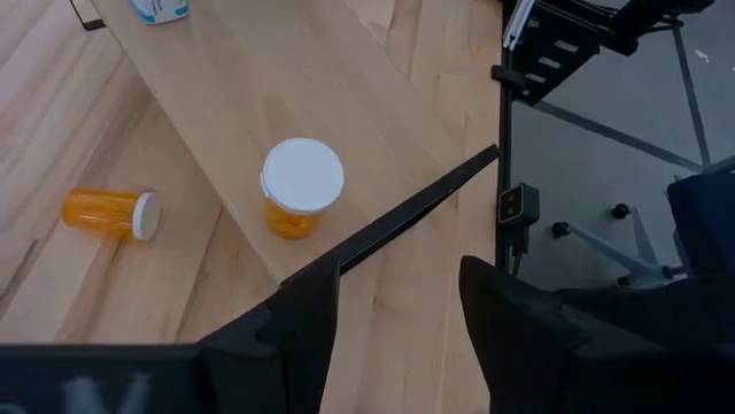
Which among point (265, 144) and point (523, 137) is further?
point (523, 137)

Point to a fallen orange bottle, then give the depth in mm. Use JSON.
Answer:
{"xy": [111, 215], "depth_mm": 335}

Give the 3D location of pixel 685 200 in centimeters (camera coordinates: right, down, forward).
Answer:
(94.7, -2.9, 110.4)

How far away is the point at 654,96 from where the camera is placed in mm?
2106

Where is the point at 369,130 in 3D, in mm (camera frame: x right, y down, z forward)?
(-1, -67, 312)

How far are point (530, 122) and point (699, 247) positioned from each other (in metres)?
0.886

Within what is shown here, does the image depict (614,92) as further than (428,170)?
Yes

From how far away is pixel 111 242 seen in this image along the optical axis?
358 millimetres

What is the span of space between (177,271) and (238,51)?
217mm

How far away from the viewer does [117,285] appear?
0.346 meters

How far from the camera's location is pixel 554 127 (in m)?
1.776

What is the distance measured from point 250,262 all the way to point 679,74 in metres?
2.906

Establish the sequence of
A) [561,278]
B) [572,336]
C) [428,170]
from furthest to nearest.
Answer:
[561,278]
[428,170]
[572,336]

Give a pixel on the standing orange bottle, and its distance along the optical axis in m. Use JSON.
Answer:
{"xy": [301, 188], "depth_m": 0.204}

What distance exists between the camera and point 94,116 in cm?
39.5

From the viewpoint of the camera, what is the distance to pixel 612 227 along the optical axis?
1.651m

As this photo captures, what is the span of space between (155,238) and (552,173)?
167.3 cm

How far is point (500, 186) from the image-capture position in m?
0.519

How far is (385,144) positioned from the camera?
0.312 m
